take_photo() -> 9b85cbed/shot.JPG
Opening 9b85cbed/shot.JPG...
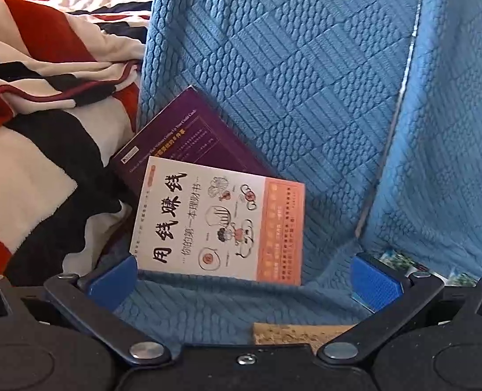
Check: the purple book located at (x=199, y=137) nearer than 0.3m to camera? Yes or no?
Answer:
no
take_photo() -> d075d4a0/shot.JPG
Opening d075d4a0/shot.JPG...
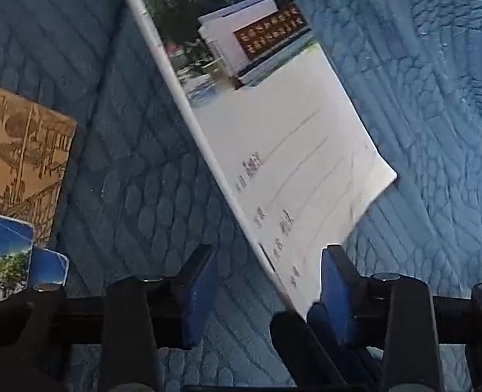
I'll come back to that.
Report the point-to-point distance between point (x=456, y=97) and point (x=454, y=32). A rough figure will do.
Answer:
about 0.06m
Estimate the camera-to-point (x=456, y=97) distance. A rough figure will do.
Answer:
about 0.38m
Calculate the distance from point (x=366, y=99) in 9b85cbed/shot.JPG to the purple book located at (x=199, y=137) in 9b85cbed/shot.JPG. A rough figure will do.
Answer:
about 0.24m
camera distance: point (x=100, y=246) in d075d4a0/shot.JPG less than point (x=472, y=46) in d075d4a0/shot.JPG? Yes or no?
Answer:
yes
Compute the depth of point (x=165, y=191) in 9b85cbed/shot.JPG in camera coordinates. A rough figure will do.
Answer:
about 0.41m
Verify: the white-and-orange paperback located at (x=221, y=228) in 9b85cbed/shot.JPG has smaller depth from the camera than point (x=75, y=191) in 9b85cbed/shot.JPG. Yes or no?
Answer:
no
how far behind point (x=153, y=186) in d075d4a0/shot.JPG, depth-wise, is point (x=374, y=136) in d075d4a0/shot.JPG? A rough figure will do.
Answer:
about 0.10m
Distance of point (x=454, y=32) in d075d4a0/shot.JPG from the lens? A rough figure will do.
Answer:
about 0.35m
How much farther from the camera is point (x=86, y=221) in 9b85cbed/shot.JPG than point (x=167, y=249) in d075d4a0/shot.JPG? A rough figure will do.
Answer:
0.12m
